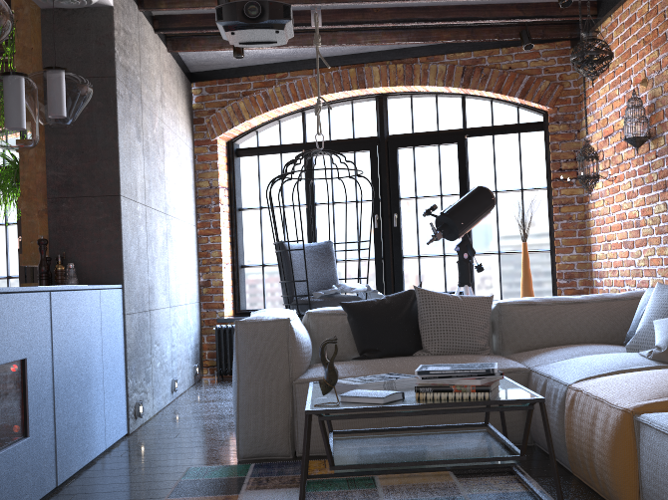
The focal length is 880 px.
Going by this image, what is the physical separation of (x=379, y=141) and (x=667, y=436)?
18.0 ft

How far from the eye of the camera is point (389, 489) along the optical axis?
11.0 ft

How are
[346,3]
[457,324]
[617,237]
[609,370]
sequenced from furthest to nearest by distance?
1. [617,237]
2. [346,3]
3. [457,324]
4. [609,370]

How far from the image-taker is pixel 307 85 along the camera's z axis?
763 centimetres

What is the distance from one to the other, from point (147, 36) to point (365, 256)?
3973 cm

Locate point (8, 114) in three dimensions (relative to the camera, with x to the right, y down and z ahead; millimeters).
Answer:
(-1415, -592, 3897)

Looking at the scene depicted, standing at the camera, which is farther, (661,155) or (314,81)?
(314,81)

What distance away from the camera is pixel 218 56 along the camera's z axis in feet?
24.4

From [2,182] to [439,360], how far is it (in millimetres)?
2774

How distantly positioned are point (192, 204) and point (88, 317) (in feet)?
11.6

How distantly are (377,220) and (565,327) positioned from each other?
10.4 feet

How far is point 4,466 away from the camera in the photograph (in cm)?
310

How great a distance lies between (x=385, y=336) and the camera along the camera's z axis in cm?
459

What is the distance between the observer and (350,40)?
267 inches

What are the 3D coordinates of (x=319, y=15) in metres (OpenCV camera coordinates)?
(-0.10, -1.66, 6.26)

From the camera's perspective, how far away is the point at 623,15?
5.87 metres

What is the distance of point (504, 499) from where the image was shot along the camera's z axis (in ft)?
10.2

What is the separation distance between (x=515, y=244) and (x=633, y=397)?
4226 centimetres

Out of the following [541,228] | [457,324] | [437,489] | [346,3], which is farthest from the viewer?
[541,228]

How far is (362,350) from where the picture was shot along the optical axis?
462 cm

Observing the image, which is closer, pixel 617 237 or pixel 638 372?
pixel 638 372

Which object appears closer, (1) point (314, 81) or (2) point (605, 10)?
(2) point (605, 10)

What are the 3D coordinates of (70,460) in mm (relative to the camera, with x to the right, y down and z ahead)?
(-1140, 912, 3862)
